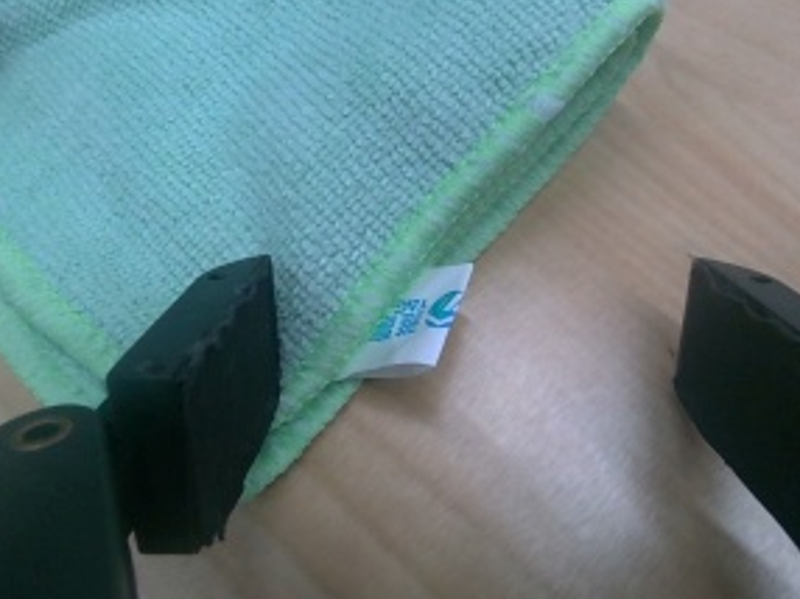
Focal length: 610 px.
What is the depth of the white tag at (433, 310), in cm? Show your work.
Physical size ≈ 2.5 cm
Edges: (379, 377), (471, 265)
Size in the image = sqrt((471 - 379)^2 + (377 - 265)^2) = 145 px
Depth = focal length * physical size / size in the image = 610 * 2.5 / 145 = 10.5 cm
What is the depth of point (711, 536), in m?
0.10
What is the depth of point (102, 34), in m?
0.12
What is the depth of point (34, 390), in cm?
10.6
